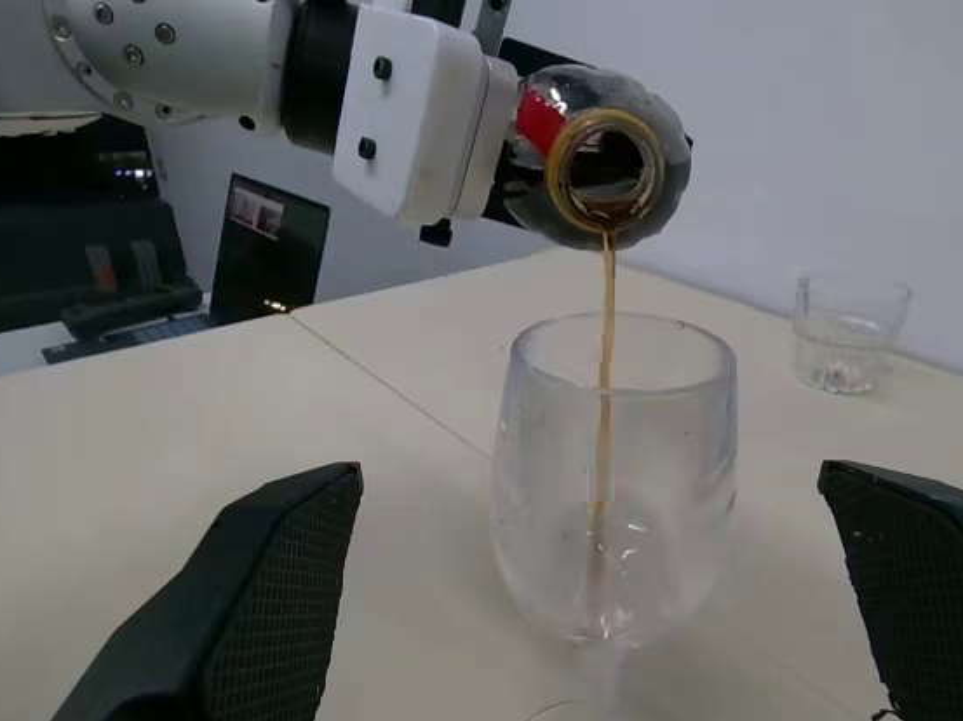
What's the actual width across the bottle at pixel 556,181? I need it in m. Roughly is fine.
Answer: Around 0.05 m
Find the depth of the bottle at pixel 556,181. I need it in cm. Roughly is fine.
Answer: Around 18 cm
